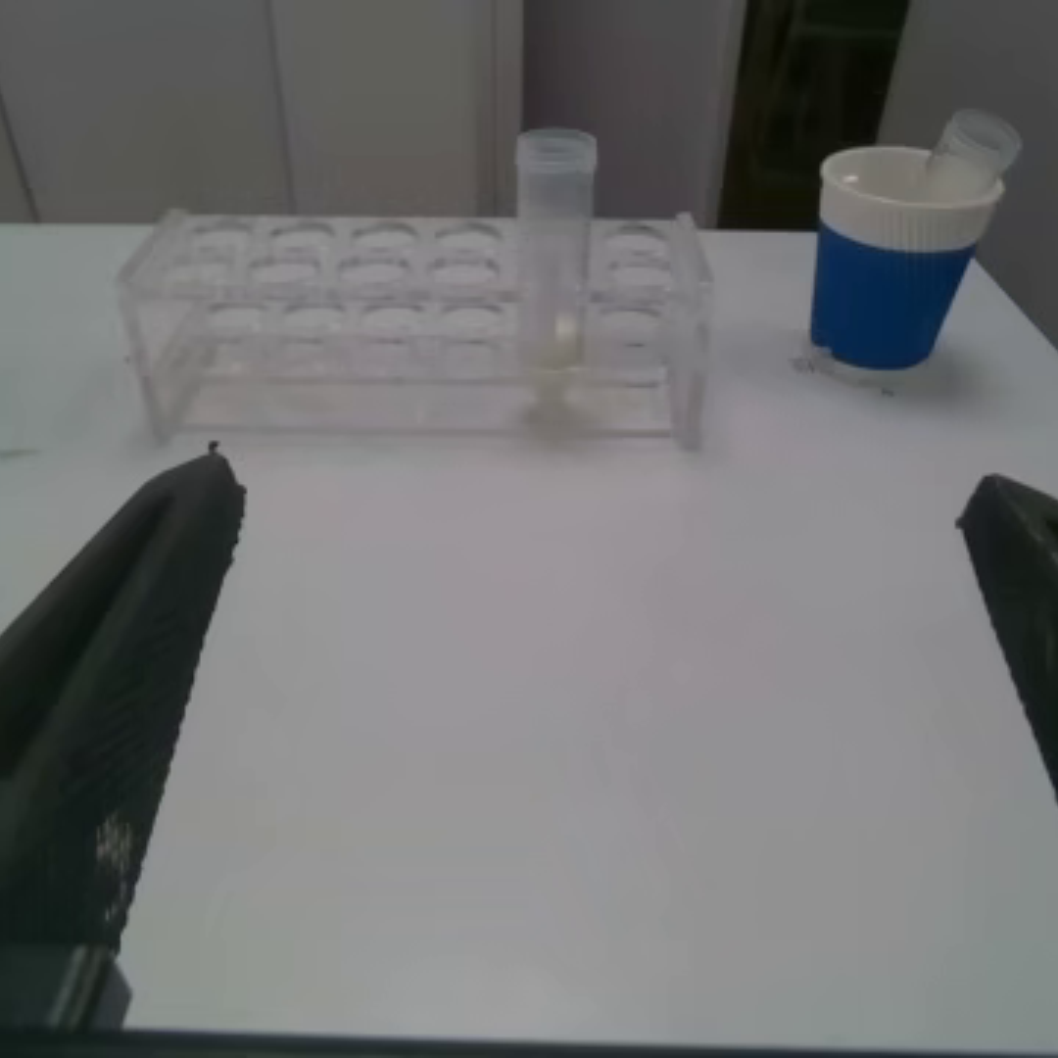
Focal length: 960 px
Let's figure out how wide the blue-banded white cup at (x=897, y=236) is.
A: 0.12 m
B: 0.07 m
C: 0.24 m
D: 0.03 m
Answer: B
Sanity check: how long is the blue-banded white cup at (x=897, y=236) really?
A: 0.04 m
B: 0.06 m
C: 0.03 m
D: 0.10 m
Answer: D
